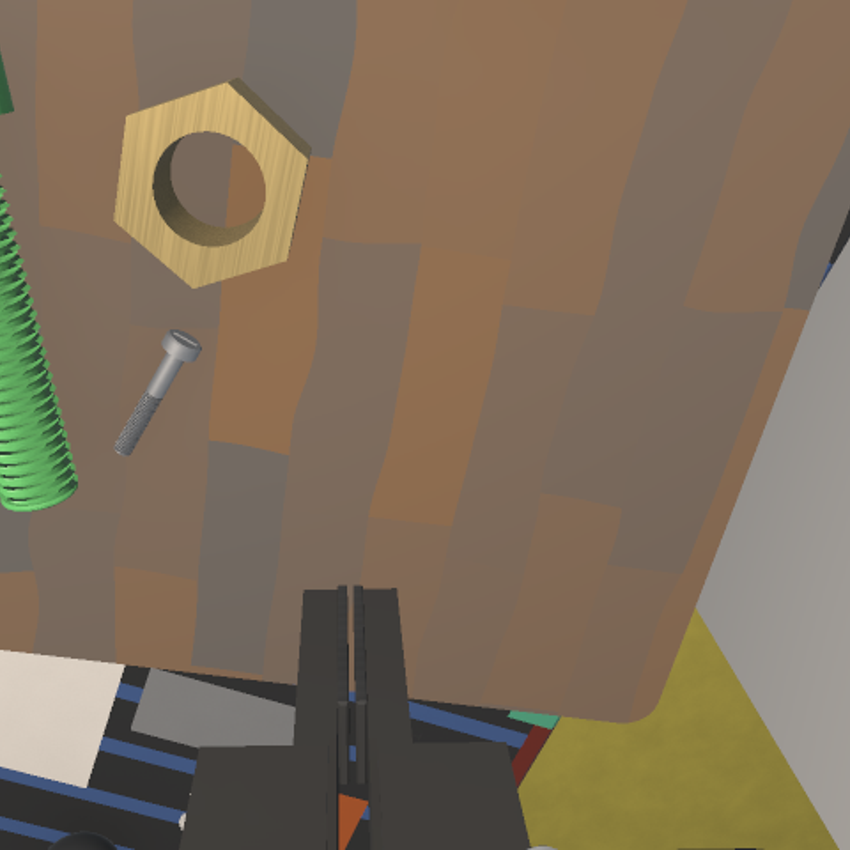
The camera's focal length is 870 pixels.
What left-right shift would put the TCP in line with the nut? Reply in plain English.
Roughly 4.0 centimeters to the left.

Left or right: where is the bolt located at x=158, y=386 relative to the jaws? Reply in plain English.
For the bolt located at x=158, y=386, it's left.

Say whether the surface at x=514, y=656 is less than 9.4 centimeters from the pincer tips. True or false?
False.

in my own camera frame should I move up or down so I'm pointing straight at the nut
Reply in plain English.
Move the hand up.

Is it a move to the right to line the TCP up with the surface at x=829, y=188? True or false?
True.

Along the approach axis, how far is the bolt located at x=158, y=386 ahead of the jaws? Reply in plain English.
It's 9.1 centimeters.

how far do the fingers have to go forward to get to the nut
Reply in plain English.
Close to 8.2 centimeters.

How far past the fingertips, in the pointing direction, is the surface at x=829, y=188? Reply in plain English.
Approximately 9.7 centimeters.

